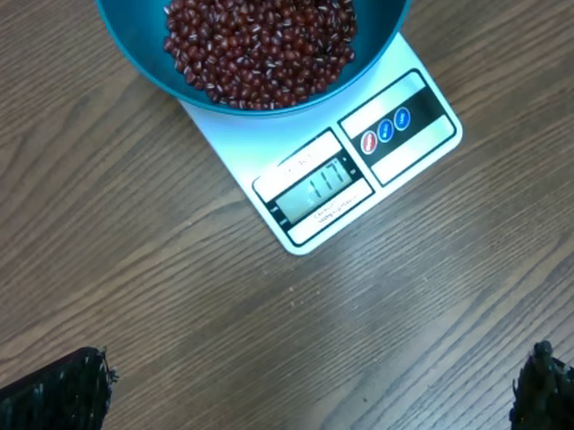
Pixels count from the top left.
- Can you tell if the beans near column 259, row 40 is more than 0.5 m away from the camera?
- no
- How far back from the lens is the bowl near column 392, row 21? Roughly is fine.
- 0.24 m
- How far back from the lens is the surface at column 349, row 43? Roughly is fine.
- 0.28 m
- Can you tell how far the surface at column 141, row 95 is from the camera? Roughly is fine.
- 0.33 m
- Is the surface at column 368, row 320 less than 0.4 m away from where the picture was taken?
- yes
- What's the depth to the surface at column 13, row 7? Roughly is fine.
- 0.34 m
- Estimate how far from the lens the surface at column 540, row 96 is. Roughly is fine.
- 0.31 m
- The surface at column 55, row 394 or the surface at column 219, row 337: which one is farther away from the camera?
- the surface at column 219, row 337
